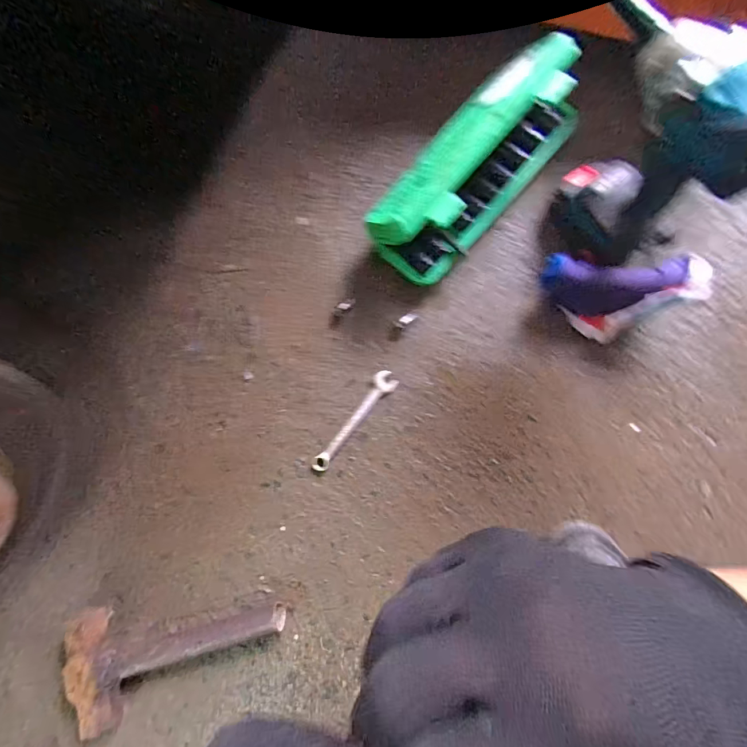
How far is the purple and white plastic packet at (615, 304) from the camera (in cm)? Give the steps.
Edge pixels: (540, 284), (712, 285)
Physical size across the line of sight ≈ 19.6 cm
Size in the image = √((712 - 540)² + (285 - 284)²) = 172 px
Focal length ≈ 410 px
Distance from the camera = focal length · physical size / size in the image = 410 · 19.6 / 172 = 46.7 cm
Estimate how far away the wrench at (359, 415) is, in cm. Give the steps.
Edge pixels: (392, 373), (311, 469)
Physical size across the line of sight ≈ 15.7 cm
Size in the image = √((392 - 311)² + (469 - 373)²) = 126 px
Distance from the camera = focal length · physical size / size in the image = 410 · 15.7 / 126 = 51.1 cm
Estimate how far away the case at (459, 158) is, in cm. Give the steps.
Edge pixels: (580, 47), (390, 265)
Physical size across the line of sight ≈ 34.0 cm
Size in the image = √((580 - 390)² + (265 - 47)²) = 289 px
Distance from the camera = focal length · physical size / size in the image = 410 · 34.0 / 289 = 48.2 cm
